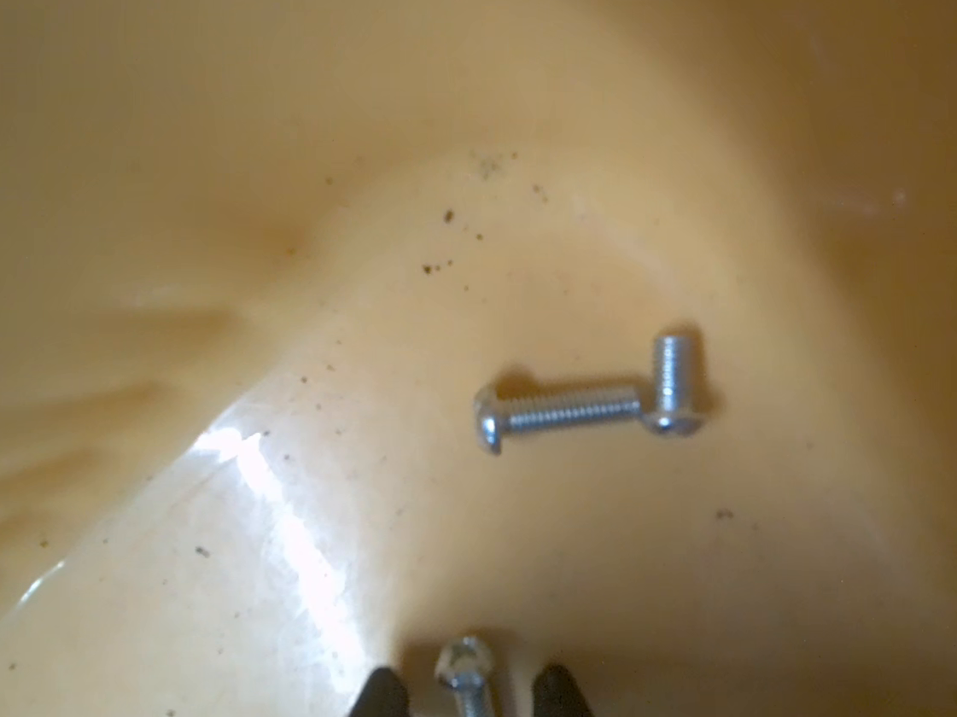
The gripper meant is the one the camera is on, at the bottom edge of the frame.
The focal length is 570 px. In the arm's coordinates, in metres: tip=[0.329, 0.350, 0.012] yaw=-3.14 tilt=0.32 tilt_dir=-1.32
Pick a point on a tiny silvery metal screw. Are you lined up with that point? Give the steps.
Tiny silvery metal screw: pixel (463, 660)
Spot straight below the gripper: (463, 711)
Error right in the image ≈ 0.000 m
Error up in the image ≈ 0.010 m
Image right, in the arm's axes = (cos(yaw), sin(yaw)) = (cos(-3.14), sin(-3.14)) = (-1.000, -0.002)
Image up, in the arm's axes = (-sin(yaw), cos(yaw)) = (0.002, -1.000)
Move = error right × image right + error up × image up = 0.000 × (-1.000, -0.002) + 0.010 × (0.002, -1.000) = (0.000, -0.010) m
Goal = tip + move = (0.329, 0.350) + (0.000, -0.010) = (0.329, 0.340) m
Length of the move = √(0.000² + (-0.010)²) = 0.010 m
Lined up (within 0.02 m)? 0.010 < 0.02, so yes
